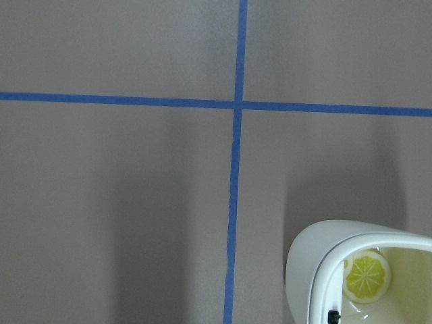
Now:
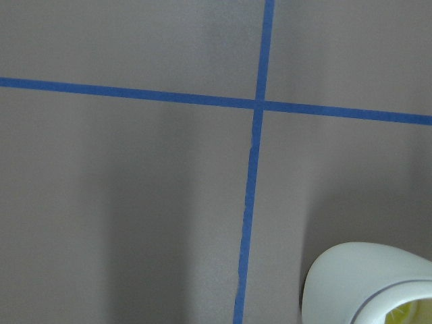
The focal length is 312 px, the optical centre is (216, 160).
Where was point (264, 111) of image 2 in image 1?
[243, 110]
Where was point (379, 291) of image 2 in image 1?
[337, 244]
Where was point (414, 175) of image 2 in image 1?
[377, 159]
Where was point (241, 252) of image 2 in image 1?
[229, 236]
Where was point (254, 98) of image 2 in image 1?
[233, 99]
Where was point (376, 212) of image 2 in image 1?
[347, 194]
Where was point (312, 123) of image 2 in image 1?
[285, 119]
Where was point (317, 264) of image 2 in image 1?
[296, 242]
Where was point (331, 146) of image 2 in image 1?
[303, 137]
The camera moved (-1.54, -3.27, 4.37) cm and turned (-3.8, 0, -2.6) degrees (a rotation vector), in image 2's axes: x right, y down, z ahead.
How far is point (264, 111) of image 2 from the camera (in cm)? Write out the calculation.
Match in image 1: (243, 110)
Lens distortion: small
With the camera's turn undone = (243, 110) rotated by (3.8, 0, 2.6) degrees = (246, 90)
Shift in y = 90 - 111 = -21 px
Pixels from centre = 90 - 160 = -70 px
Depth = (focal length · move down - pixels from centre · move ahead) / shift = (312 · (-3.27) - (-70) · 4.37) / (-21) = (-1020.24 - (-305.9)) / (-21) = -714.34 / (-21) = 34.0 cm
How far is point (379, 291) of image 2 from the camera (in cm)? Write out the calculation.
Match in image 1: (337, 244)
Lens distortion: small
With the camera's turn undone = (337, 244) rotated by (3.8, 0, 2.6) degrees = (332, 227)
Shift in y = 227 - 291 = -64 px
Pixels from centre = 227 - 160 = 67 px
Depth = (focal length · move down - pixels from centre · move ahead) / shift = (312 · (-3.27) - 67 · 4.37) / (-64) = (-1020.24 - 292.79) / (-64) = -1313.03 / (-64) = 20.5 cm
